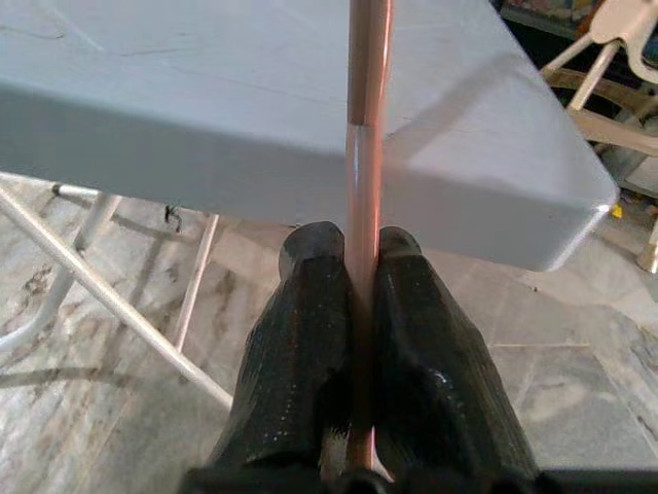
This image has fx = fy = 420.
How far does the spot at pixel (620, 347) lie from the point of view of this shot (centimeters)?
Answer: 113.1 cm.
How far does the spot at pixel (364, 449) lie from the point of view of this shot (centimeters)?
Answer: 7.3 cm.
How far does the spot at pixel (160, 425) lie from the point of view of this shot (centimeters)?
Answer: 76.2 cm.
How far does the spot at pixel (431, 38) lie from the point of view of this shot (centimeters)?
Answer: 25.2 cm.
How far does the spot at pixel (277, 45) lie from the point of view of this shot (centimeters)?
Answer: 19.2 cm.
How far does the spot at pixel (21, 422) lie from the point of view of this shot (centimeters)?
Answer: 72.3 cm.
